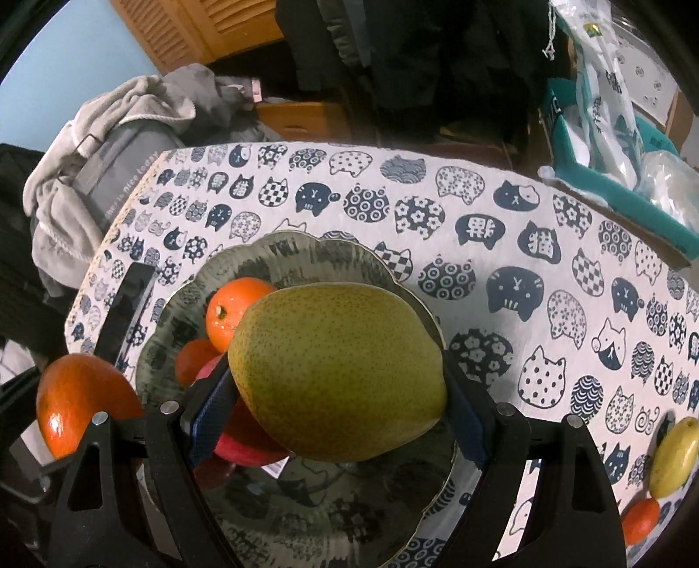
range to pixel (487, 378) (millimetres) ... 134
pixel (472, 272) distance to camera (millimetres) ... 171
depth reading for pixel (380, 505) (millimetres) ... 122
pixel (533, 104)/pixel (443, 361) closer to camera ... pixel (443, 361)
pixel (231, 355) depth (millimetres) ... 89
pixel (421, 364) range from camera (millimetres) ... 85
